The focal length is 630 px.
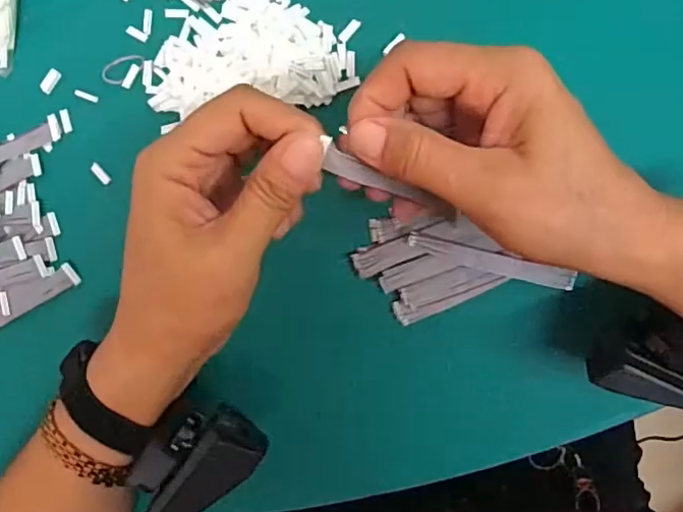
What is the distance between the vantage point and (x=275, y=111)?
0.228 metres

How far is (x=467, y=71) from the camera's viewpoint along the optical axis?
8.14 inches

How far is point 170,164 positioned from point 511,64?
130mm

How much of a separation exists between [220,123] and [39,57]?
7.14 inches

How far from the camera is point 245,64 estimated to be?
1.004ft

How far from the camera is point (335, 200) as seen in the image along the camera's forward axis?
31.0 centimetres

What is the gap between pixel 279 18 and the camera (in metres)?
0.307

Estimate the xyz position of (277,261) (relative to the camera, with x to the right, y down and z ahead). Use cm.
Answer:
(-3.1, 0.3, 30.5)

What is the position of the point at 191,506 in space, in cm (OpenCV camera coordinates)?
(-6.4, 11.6, 26.2)

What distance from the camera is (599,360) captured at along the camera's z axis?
0.831 feet

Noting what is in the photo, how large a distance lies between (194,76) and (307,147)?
11.4cm

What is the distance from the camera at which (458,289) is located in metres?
0.304

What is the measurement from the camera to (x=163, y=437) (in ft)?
0.821

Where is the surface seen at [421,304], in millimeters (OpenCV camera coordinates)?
(39, 24, 305)

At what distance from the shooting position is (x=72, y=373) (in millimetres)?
261
